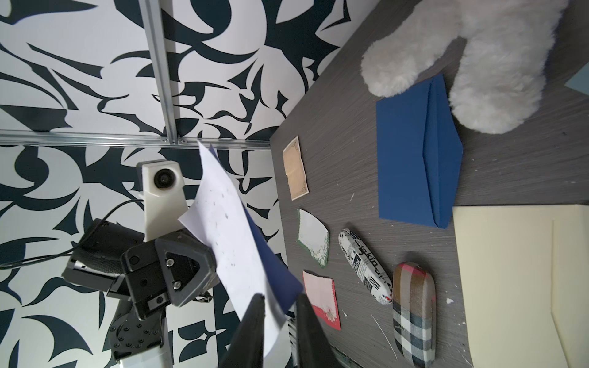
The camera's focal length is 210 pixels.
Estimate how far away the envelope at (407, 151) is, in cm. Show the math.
Real size ≈ 14.8 cm
Opposite edges: (377, 152), (462, 150)
Size in the image = √((462 - 377)² + (152 - 150)²) = 85 px
Distance = focal length × real size / size in the image = 210 × 14.8 / 85 = 36.6 cm
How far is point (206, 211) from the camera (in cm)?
16.9
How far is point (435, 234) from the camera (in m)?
0.330
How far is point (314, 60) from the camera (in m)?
0.556
